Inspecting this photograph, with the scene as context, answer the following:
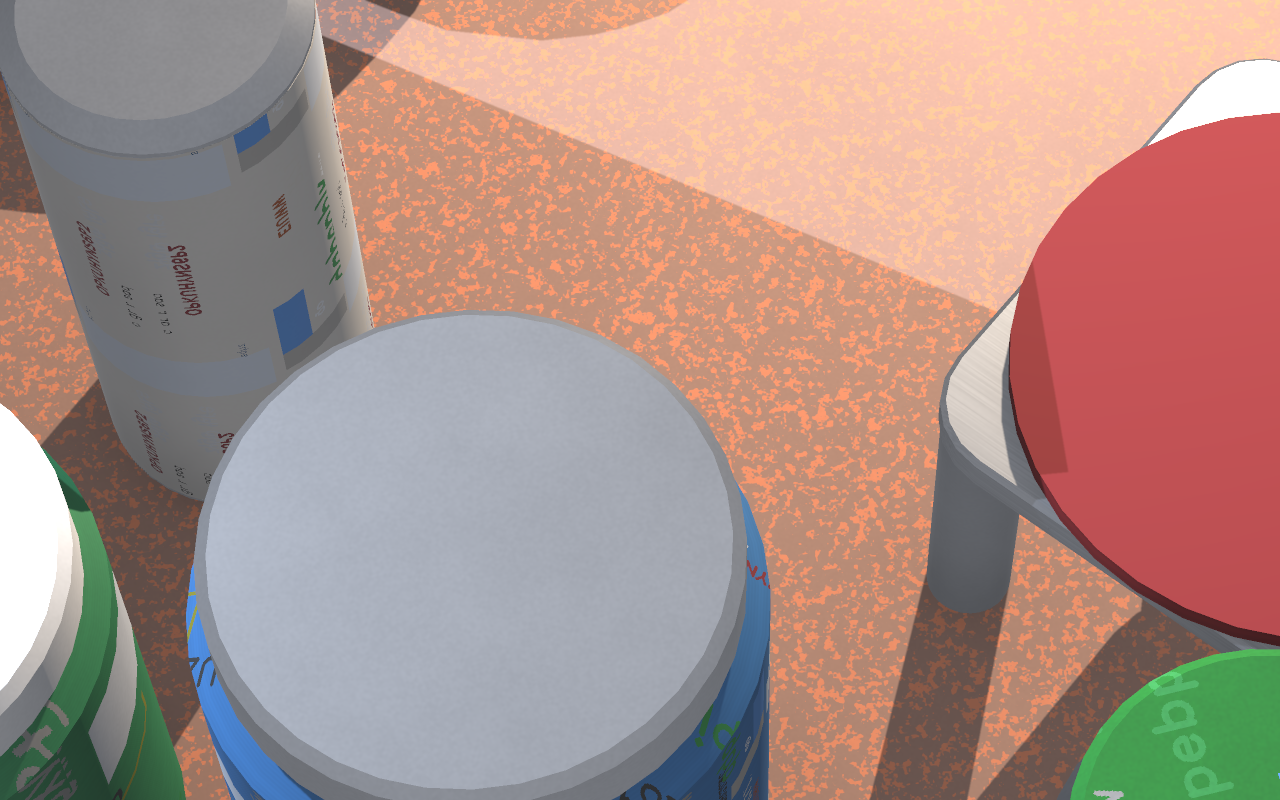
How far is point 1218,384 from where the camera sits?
647mm

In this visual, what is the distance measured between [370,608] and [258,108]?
106 millimetres

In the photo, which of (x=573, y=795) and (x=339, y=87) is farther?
(x=339, y=87)

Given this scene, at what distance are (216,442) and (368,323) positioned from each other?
37 mm

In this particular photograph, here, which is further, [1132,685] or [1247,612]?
[1132,685]

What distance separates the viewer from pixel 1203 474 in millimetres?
639

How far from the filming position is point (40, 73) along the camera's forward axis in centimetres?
60.9

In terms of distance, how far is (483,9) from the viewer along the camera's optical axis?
774 mm

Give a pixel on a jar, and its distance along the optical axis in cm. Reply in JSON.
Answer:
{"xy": [481, 578], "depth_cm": 54.2}

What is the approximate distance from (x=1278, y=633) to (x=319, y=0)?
260 mm

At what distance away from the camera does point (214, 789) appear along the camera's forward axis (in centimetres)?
69.3

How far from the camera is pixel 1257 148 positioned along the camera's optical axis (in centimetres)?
66.9

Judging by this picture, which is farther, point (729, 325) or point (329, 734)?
point (729, 325)

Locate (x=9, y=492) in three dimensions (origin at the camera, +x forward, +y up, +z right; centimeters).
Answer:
(59.0, -1.5, -9.9)

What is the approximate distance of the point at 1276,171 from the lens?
66.7 cm

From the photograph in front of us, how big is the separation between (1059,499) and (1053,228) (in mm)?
54

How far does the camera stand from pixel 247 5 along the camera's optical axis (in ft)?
2.014

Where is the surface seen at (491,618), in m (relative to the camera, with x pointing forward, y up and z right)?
(0.539, -0.031, -0.021)
